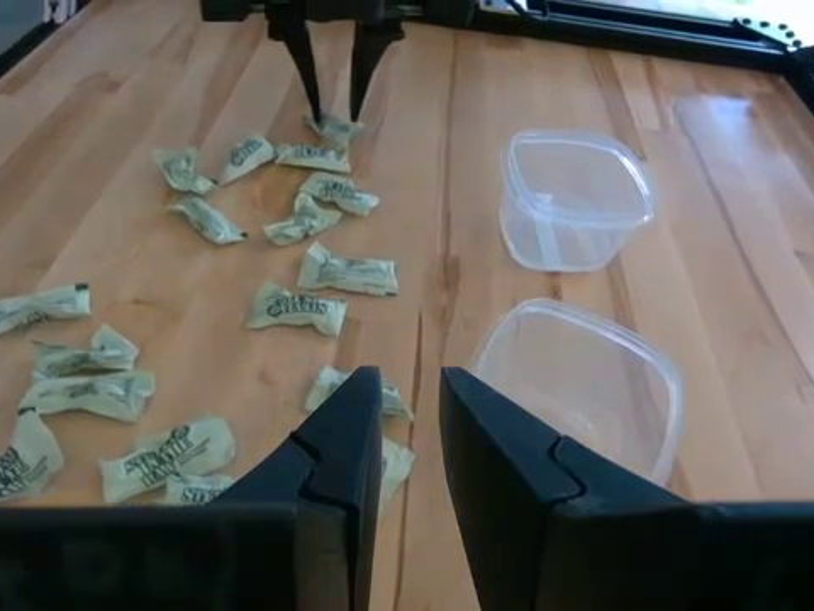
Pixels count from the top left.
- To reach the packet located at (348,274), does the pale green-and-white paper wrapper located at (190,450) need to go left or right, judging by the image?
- Right
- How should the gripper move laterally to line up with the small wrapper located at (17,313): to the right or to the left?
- Left
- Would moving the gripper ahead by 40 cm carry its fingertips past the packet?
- Yes
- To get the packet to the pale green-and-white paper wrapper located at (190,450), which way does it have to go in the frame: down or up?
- Down
